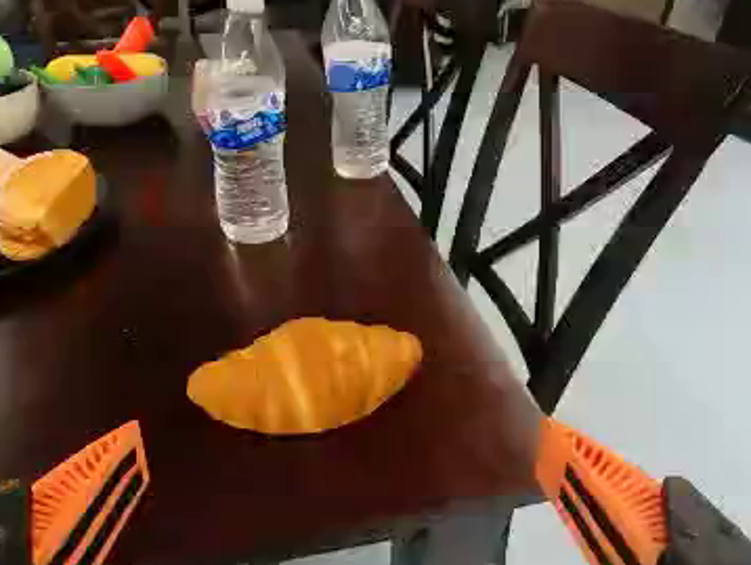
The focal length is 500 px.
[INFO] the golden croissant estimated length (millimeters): 136
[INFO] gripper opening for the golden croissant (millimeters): 68
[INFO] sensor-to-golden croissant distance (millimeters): 284
